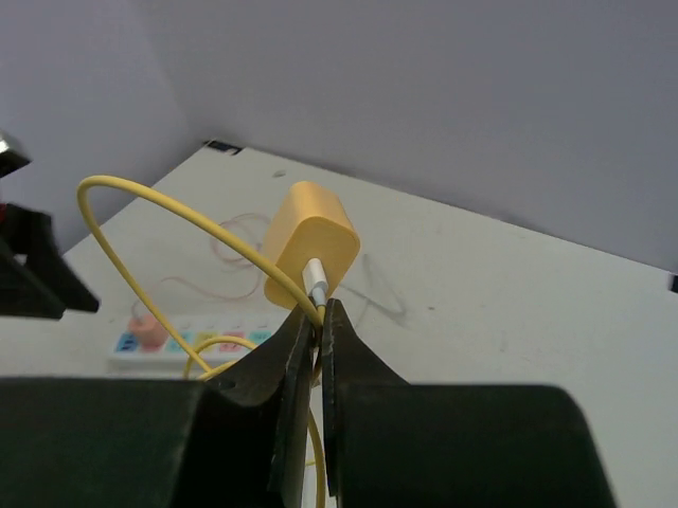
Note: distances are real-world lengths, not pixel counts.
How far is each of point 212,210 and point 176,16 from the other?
0.391m

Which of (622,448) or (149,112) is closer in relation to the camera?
(622,448)

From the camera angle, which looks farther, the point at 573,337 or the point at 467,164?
the point at 467,164

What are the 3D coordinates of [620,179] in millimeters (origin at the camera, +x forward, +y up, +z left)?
(557, 110, -381)

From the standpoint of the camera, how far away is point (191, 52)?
2.865 feet

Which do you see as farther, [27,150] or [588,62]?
[27,150]

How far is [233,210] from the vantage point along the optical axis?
2.800 ft

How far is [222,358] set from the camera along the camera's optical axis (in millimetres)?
584

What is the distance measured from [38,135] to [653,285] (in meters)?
1.079

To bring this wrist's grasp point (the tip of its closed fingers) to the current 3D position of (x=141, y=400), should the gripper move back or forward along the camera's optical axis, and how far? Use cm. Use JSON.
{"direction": "back", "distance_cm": 11.7}

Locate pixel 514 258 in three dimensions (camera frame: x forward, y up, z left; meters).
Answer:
(0.658, 0.002, -0.278)

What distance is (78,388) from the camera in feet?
0.109

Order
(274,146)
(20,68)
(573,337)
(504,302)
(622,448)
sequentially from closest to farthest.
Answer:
(622,448), (573,337), (504,302), (20,68), (274,146)

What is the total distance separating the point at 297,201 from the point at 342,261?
3.1 cm

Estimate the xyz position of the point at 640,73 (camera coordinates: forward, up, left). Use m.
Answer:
(0.463, 0.211, -0.340)

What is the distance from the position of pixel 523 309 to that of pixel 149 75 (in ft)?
2.986

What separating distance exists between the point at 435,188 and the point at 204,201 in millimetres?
482

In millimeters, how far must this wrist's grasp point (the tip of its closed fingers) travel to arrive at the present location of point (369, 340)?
464

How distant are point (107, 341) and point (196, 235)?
9.89 inches

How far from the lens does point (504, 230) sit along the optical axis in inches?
27.57

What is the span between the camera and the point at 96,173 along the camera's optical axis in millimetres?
898

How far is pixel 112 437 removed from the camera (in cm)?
3.1

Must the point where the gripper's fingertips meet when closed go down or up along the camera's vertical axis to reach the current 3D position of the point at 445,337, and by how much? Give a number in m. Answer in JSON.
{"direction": "down", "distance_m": 0.092}

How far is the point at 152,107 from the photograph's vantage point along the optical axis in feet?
3.136

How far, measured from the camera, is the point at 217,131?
3.362ft

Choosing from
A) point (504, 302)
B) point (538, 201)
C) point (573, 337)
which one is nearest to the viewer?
point (573, 337)

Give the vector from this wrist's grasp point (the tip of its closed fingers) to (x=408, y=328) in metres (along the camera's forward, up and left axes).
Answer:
(0.454, -0.083, -0.107)
